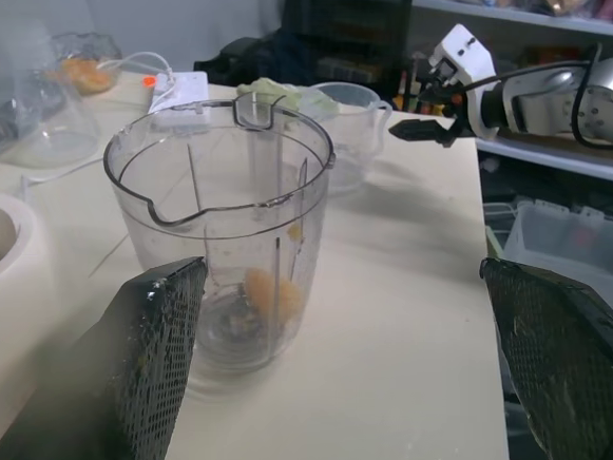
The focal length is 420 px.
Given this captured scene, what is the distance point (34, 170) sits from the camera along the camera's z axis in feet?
1.696

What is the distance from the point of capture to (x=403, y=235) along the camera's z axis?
45.5 centimetres

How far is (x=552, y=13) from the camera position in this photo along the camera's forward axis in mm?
1199

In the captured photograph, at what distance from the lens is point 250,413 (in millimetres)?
295

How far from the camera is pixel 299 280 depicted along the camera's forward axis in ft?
0.874

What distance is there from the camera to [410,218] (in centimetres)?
47.9

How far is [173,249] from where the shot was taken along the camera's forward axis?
0.203 metres

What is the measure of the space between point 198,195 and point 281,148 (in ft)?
0.238

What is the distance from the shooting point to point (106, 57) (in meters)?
0.759

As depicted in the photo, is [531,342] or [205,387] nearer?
[531,342]

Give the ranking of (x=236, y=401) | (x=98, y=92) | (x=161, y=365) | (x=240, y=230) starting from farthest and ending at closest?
(x=98, y=92), (x=236, y=401), (x=240, y=230), (x=161, y=365)

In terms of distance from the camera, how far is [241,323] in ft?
0.863

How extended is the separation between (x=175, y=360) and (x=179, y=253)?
0.136 metres

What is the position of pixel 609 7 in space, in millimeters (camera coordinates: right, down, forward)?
(840, -618, 1154)

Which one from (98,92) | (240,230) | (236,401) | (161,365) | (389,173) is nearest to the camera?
(161,365)

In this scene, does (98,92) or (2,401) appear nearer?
(2,401)

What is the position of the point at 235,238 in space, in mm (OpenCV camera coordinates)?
(-34, 4, 203)

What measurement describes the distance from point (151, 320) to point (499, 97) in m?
0.427

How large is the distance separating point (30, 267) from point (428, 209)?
0.406 m

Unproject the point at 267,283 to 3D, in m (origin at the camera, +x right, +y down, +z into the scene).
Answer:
(-0.023, 0.031, 0.242)

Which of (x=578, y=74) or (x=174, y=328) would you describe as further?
(x=578, y=74)

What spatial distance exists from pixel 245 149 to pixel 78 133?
40.0 cm

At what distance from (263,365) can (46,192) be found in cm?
35.2
